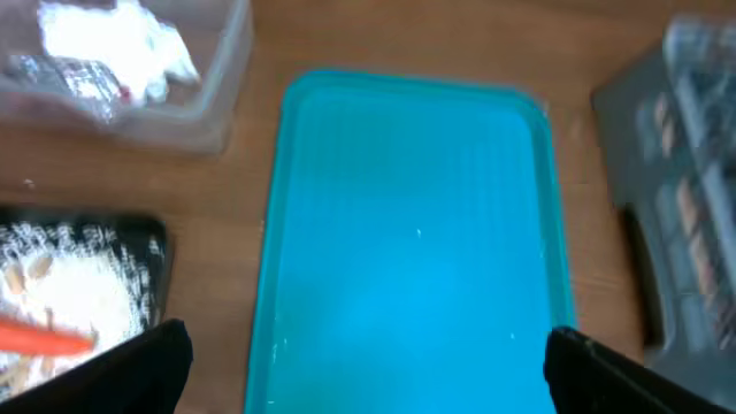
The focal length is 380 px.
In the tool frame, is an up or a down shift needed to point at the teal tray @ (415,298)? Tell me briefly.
It's down.
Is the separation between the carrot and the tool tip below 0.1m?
no
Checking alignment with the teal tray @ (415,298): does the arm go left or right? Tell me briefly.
The teal tray lies to the gripper's right.
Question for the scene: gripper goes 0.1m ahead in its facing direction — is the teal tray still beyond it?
yes
